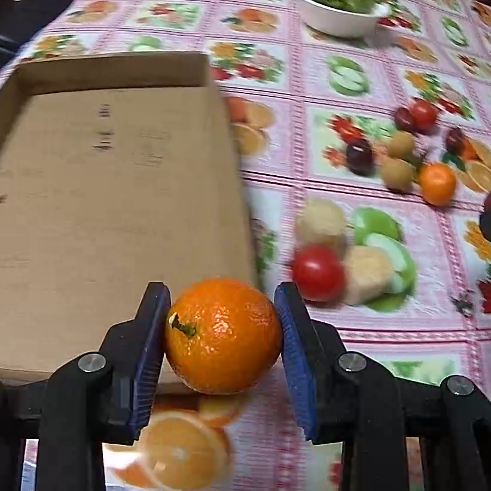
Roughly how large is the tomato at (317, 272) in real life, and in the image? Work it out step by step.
True size ≈ 3.4 cm
Edge pixels: (315, 244), (321, 302)
Size in the image = √((321 - 315)² + (302 - 244)²) = 58 px
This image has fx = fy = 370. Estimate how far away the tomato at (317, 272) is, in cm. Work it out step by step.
Distance from the camera = focal length · true size / size in the image = 370 · 3.4 / 58 = 21.7 cm
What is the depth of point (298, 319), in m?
0.094
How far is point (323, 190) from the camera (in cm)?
27.8
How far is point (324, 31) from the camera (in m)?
0.459
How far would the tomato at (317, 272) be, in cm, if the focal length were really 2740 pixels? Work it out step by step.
Distance from the camera = focal length · true size / size in the image = 2740 · 3.4 / 58 = 160.6 cm
